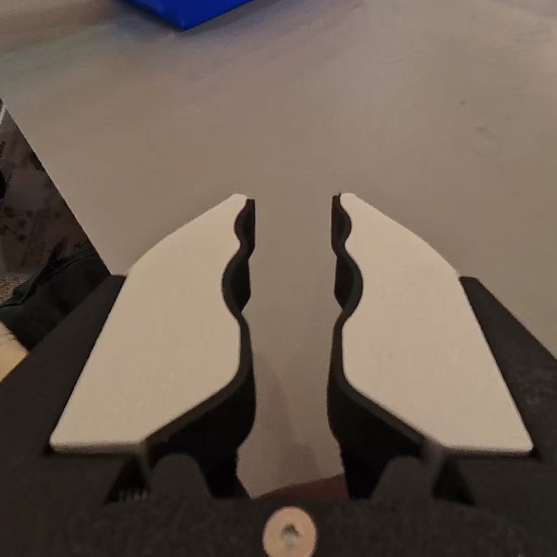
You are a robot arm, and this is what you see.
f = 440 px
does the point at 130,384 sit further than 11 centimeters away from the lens no
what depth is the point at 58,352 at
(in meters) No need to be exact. Around 0.08 meters.
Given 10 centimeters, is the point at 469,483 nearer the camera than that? yes
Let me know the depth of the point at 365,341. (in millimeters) That's 80 millimeters.
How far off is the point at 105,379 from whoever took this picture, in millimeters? I'd say 75 millimeters.
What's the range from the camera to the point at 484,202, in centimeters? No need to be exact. About 25 centimeters from the camera.
